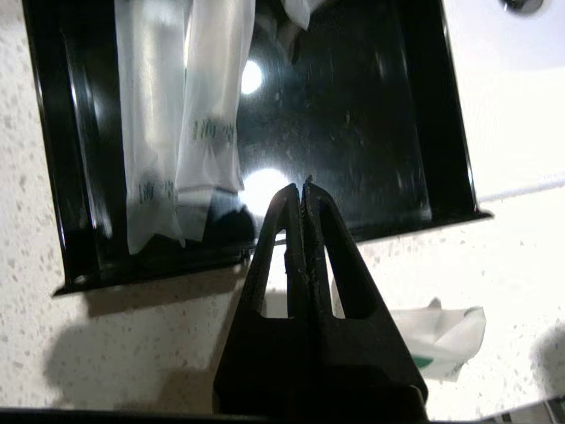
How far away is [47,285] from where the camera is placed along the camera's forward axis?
0.208 m

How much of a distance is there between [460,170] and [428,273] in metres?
0.068

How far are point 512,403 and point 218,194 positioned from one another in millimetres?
221

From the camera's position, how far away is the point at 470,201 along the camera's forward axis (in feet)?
0.687

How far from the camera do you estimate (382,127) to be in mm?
239

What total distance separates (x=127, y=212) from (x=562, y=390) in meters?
0.283

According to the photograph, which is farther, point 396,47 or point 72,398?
point 396,47

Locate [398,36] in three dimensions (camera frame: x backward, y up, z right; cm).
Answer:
(-24.3, 10.7, 7.0)

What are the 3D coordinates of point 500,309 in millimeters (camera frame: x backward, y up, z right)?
(-247, -61, 136)

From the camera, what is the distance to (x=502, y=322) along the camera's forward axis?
24.7 cm

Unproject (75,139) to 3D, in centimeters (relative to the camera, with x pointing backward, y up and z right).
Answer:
(-20.7, 3.9, -11.2)

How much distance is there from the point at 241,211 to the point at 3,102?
0.148 meters

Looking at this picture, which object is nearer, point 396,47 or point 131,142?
point 131,142

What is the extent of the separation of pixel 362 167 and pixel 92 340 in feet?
0.598

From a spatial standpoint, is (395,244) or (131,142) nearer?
(131,142)

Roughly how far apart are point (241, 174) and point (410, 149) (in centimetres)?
10.3

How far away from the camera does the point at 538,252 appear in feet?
0.838

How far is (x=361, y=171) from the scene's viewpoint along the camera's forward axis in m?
0.237

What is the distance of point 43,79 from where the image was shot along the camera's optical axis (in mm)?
187

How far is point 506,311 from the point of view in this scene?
0.248 metres

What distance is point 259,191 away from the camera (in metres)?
0.230
